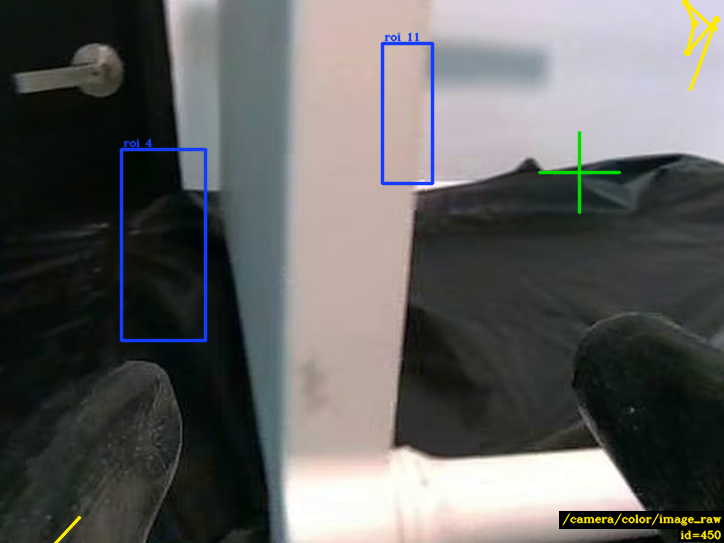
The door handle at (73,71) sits eighty-four centimetres from the camera.
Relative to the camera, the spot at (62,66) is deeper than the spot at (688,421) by seventy-seven centimetres.
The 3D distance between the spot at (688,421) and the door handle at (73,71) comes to eighty-nine centimetres.
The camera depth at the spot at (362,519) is twenty-three centimetres.
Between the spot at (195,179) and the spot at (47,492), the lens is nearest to the spot at (47,492).
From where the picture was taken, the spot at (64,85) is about eighty-four centimetres away.
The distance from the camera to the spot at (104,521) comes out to seven centimetres.
